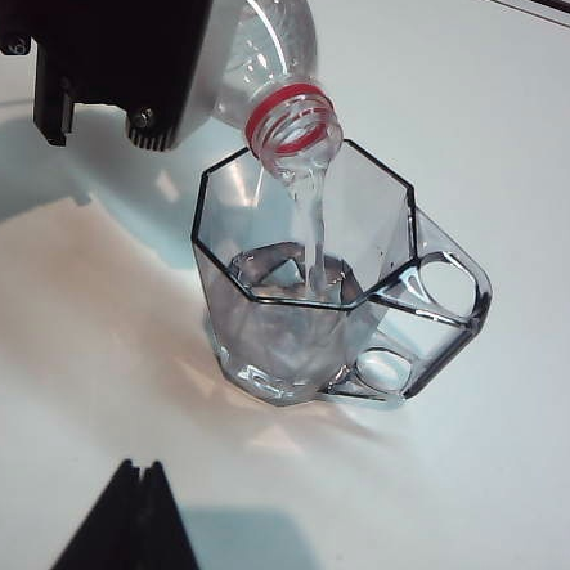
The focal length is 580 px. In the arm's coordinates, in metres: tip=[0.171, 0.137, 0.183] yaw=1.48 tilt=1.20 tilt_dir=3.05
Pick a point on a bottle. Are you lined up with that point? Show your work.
Bottle: pixel (273, 99)
Going straight down, the gripper lands: below the picture
Error right in the picture ≈ 0.032 m
Error up in the picture ≈ 0.142 m
Picture right, in the arm's axes = (cos(yaw), sin(yaw)) = (cos(1.48), sin(1.48)) = (0.091, 0.996)
Picture up, in the arm's axes = (-sin(yaw), cos(yaw)) = (-0.996, 0.091)
Move = error right × picture right + error up × picture up = 0.032 × (0.091, 0.996) + 0.142 × (-0.996, 0.091) = (-0.139, 0.045) m
Goal = tip + move = (0.171, 0.137) + (-0.139, 0.045) = (0.032, 0.182) m
Length of the move = √((-0.139)² + 0.045²) = 0.146 m
Lined up (within 0.02 m)? 0.146 ≥ 0.02, so no
